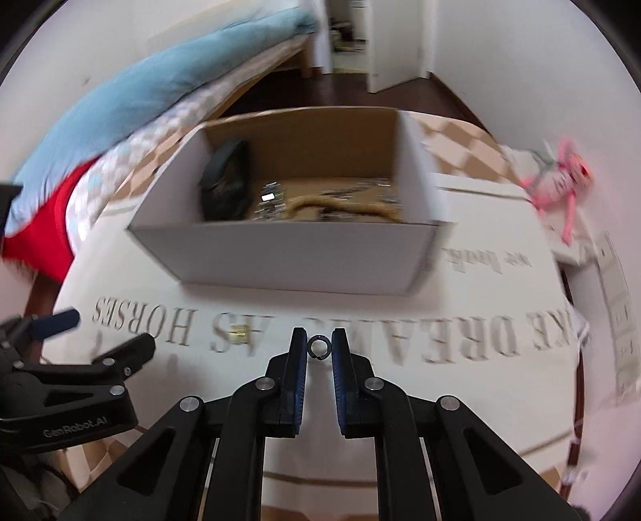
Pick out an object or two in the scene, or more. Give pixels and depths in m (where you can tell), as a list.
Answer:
- small dark ring (319, 347)
- cloth (461, 385): 0.121 m
- pink plush toy (561, 184)
- box (289, 257): 0.127 m

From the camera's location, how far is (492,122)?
83.2 cm

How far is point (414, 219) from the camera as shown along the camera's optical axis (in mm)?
153

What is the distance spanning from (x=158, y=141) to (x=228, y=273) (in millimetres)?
457

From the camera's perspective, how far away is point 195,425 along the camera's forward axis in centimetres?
5.2

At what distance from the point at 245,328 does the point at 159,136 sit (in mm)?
498

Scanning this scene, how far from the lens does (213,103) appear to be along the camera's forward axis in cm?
51.3

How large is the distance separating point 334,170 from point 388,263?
0.409 feet

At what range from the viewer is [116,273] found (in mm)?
195

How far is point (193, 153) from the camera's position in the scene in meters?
0.170

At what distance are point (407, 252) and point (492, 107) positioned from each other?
52.52 inches

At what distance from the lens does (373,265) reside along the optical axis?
0.126m

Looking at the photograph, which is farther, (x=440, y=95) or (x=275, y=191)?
(x=440, y=95)

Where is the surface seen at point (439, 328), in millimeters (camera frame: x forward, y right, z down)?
(141, 76, 35)

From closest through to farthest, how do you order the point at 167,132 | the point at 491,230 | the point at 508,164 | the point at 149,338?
the point at 149,338 < the point at 491,230 < the point at 508,164 < the point at 167,132

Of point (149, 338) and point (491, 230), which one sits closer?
point (149, 338)

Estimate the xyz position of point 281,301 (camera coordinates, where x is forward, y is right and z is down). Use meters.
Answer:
(0.162, -0.025, 0.019)

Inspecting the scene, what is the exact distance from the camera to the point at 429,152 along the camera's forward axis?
22.9 cm
